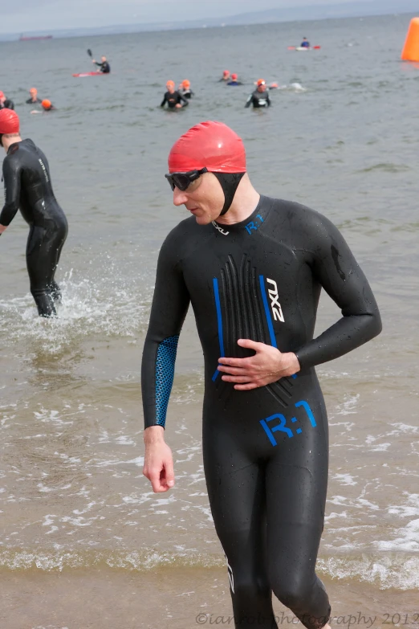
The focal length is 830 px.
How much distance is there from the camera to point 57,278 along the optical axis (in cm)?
1118

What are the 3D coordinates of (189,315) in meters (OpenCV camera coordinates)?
(-0.23, 0.01, 9.40)

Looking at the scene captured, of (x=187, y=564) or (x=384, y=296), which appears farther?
(x=384, y=296)

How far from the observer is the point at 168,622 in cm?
384

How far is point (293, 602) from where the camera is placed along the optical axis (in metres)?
2.74

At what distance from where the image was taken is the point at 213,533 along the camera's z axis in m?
4.68

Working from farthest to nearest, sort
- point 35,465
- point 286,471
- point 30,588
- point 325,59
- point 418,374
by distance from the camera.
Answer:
point 325,59
point 418,374
point 35,465
point 30,588
point 286,471

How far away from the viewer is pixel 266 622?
2912 mm

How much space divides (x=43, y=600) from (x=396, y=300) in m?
6.13

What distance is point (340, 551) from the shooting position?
14.3ft

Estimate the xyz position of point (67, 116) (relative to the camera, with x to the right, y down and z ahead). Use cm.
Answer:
(-603, -841, 3534)

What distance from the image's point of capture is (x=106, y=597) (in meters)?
4.08

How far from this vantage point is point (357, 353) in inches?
305

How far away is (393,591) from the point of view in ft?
13.1

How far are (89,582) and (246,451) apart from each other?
1.68 meters

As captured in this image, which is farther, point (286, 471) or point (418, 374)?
point (418, 374)

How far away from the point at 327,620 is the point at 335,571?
1.24 meters

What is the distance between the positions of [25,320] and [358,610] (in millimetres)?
6316

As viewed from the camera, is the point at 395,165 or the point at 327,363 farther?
the point at 395,165

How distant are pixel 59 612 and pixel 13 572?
50cm

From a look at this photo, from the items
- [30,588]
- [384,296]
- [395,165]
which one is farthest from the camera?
[395,165]

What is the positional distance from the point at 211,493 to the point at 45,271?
5829 mm

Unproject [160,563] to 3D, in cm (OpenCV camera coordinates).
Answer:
(-25, 130, 435)
